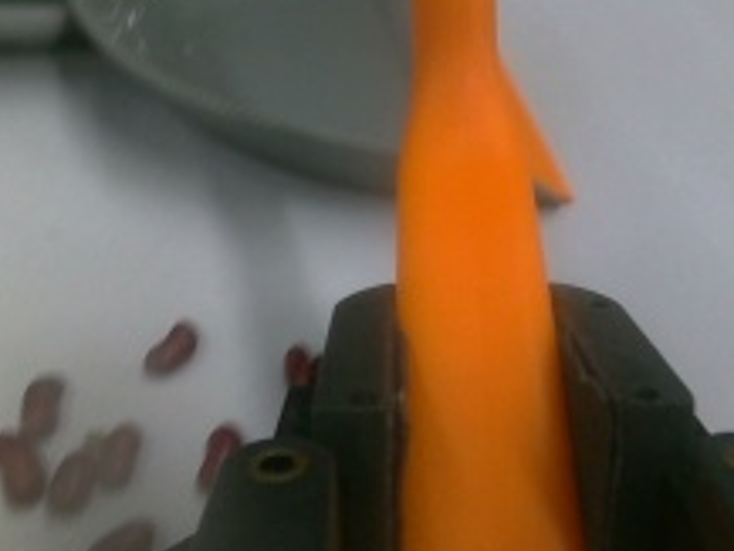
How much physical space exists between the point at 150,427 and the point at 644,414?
13.0 cm

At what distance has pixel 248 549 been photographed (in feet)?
0.190

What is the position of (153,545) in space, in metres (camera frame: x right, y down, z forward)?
(-0.044, 0.057, 0.154)

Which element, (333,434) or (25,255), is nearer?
(333,434)

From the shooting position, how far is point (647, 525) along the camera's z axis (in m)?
0.072

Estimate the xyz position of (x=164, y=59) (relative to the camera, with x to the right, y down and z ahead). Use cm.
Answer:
(-6.9, -7.4, 25.9)

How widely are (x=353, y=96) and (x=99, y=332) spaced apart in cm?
12.3

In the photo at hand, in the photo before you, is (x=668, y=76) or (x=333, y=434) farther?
(x=668, y=76)

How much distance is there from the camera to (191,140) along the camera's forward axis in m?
0.237

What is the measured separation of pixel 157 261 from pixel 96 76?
0.086m

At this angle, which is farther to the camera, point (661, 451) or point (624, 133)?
point (624, 133)

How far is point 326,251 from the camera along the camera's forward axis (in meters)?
0.213

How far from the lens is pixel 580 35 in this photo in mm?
310

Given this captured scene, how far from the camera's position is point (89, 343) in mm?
185

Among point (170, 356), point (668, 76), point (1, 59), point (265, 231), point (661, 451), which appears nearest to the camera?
point (661, 451)

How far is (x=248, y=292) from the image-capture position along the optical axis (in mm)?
200

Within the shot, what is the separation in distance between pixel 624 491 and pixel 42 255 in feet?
0.570

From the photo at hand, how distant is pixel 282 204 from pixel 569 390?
0.504 ft

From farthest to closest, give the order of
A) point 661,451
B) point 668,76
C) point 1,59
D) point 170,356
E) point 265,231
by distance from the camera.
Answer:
1. point 668,76
2. point 1,59
3. point 265,231
4. point 170,356
5. point 661,451

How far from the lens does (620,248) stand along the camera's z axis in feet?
0.750

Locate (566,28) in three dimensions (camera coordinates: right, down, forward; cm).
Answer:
(8.5, -10.5, 31.1)

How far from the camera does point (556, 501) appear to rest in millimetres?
76

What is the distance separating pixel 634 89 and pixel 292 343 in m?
0.182
